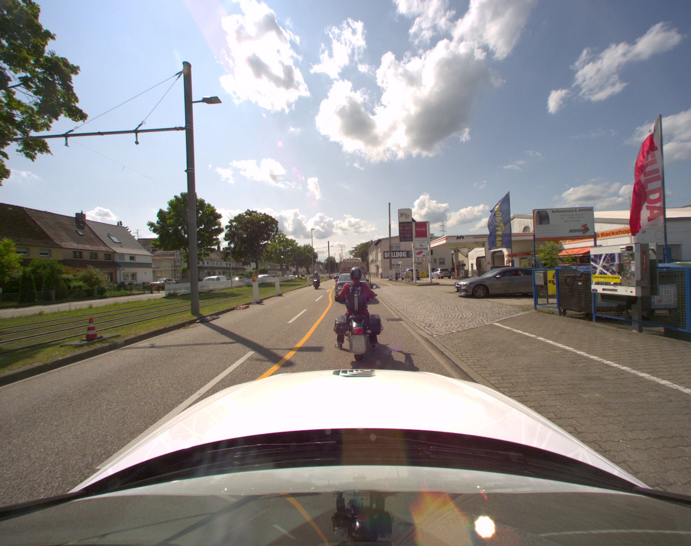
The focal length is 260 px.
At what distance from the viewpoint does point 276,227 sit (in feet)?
139

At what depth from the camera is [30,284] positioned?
19.0 m

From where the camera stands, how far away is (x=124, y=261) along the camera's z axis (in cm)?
3802

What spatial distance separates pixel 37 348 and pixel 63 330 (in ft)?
9.79

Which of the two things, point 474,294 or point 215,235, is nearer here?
point 474,294

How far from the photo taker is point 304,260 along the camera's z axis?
7384 cm

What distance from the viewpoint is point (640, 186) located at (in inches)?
336

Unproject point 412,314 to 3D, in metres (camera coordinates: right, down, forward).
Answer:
(2.13, 1.45, 8.90)

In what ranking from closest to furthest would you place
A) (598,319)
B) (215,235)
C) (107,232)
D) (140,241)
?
1. (598,319)
2. (215,235)
3. (107,232)
4. (140,241)

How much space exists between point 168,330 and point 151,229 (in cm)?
2033

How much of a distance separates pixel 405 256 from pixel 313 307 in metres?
40.3

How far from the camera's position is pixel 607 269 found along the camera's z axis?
5580 millimetres

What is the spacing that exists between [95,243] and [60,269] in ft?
51.6

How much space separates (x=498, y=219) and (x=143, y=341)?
18.6 m

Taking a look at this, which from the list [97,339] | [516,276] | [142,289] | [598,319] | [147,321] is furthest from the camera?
[142,289]

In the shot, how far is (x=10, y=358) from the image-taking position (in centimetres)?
526

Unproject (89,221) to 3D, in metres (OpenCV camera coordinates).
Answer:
(-37.83, -7.16, 37.43)

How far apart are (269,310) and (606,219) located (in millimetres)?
29028

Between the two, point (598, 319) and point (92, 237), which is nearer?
point (598, 319)

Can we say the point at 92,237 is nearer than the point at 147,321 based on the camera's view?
No

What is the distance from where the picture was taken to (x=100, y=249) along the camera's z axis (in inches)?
1374

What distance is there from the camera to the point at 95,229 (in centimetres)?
3731

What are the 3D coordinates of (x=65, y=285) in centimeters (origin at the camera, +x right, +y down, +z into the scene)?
(-2326, 117, 2108)
